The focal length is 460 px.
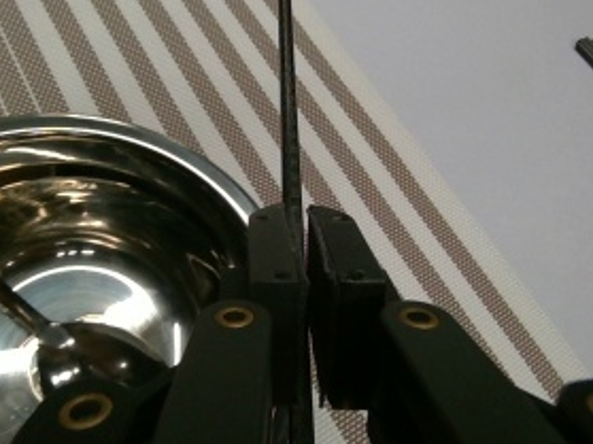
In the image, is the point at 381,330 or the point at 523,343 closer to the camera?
the point at 381,330

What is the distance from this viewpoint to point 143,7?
0.232m

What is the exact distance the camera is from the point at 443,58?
28.2cm

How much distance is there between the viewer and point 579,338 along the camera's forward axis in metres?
0.223

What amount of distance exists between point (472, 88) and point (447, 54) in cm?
2.7

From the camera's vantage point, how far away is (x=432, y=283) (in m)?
0.212

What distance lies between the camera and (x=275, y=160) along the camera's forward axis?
0.215 meters

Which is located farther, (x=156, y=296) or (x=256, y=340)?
(x=156, y=296)

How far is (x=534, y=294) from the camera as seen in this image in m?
0.227

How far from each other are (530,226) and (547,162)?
4.8 cm

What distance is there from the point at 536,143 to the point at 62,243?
0.833 ft

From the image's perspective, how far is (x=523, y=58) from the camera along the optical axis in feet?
1.001

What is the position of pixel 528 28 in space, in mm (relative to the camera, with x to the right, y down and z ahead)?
(155, -130, 321)

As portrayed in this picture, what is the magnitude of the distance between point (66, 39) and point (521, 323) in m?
0.250

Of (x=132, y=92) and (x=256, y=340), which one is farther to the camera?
(x=132, y=92)

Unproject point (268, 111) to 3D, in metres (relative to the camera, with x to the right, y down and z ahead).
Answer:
(-0.014, -0.055, 0.226)

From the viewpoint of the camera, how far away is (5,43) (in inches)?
7.82
